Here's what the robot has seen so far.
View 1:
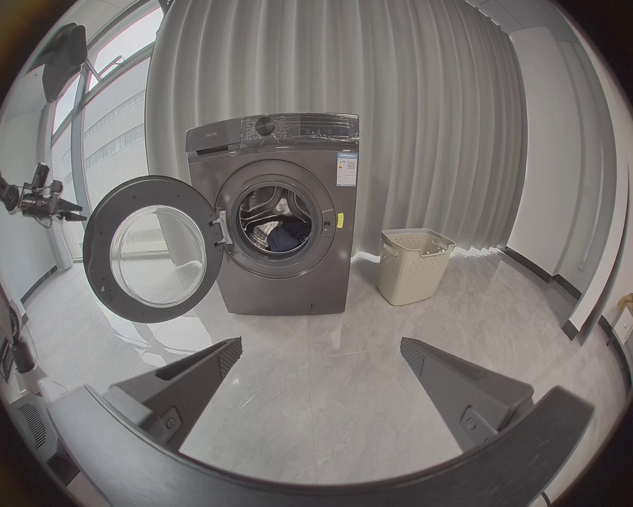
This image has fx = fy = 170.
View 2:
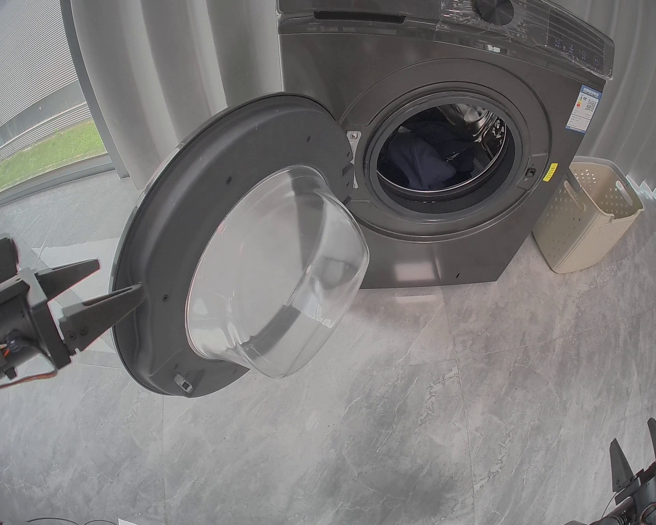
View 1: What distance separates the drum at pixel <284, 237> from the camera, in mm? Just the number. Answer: 761
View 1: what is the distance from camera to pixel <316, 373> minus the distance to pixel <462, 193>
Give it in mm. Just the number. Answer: -570
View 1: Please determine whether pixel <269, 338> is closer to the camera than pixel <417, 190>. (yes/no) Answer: Yes
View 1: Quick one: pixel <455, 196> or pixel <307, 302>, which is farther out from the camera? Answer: pixel <455, 196>
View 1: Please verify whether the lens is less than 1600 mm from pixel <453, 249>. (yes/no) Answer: Yes
